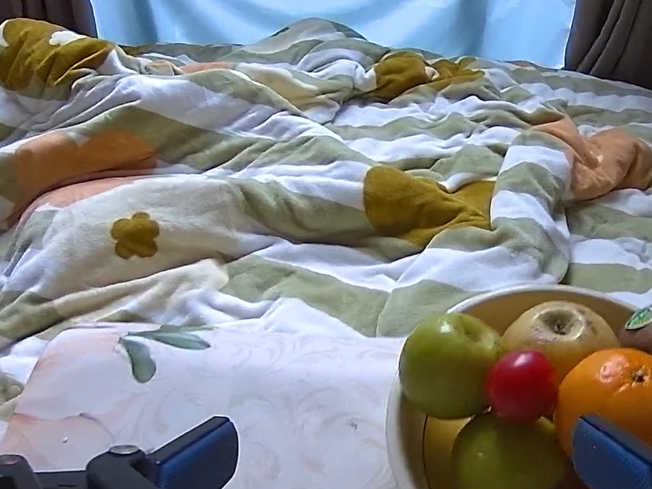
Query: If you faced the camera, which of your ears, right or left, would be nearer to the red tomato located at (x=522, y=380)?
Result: left
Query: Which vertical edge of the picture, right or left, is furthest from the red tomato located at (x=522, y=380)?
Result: left
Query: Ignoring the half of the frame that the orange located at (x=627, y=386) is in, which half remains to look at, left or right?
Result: left
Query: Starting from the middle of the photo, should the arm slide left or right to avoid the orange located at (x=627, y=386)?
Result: left
